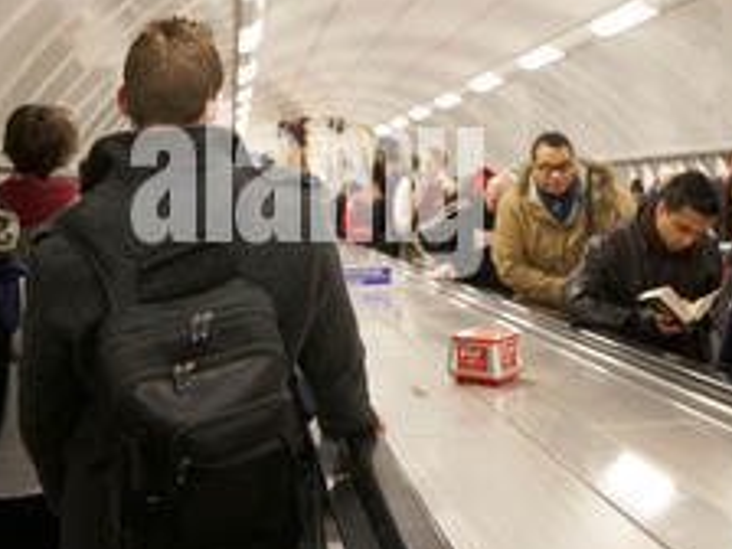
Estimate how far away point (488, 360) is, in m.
3.97
